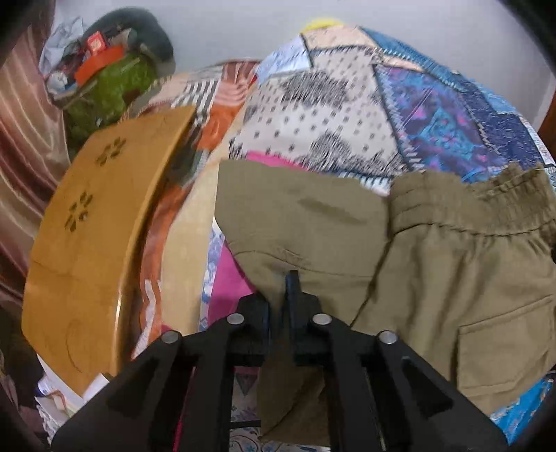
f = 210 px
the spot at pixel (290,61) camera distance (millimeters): 281
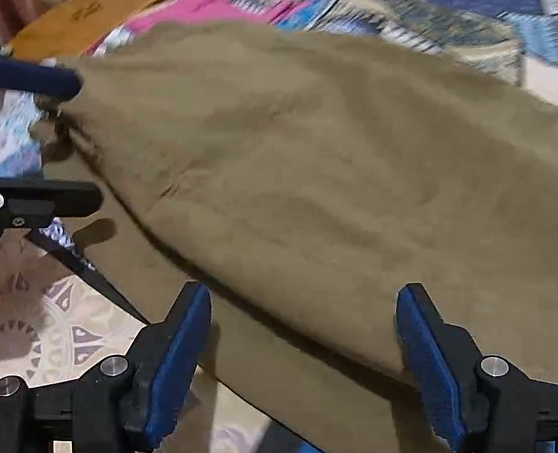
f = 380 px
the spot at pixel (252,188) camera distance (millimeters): 156
